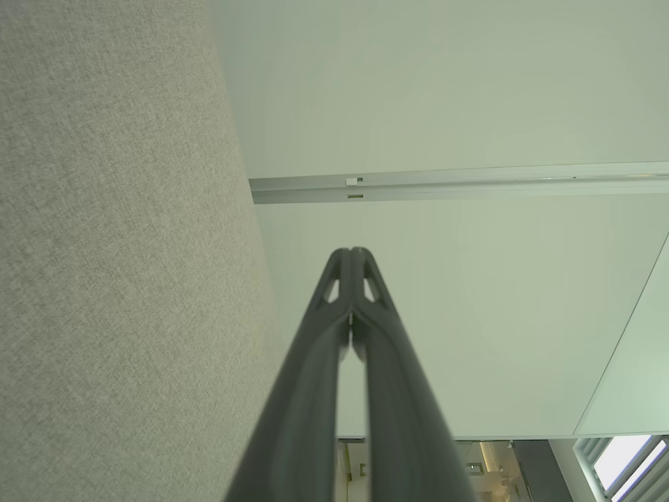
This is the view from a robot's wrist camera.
The scene depth at the surface at (311, 255) is 845 millimetres.
The camera sees the surface at (246, 143) at a depth of 713 millimetres.
Of the two, the surface at (318, 254) and the surface at (557, 87), the farther is the surface at (318, 254).
Seen from the camera, the surface at (24, 482) lies at a depth of 135 millimetres.
The surface at (430, 156) lies at roughly 700 millimetres from the camera.
The surface at (49, 484) is at a depth of 145 millimetres.
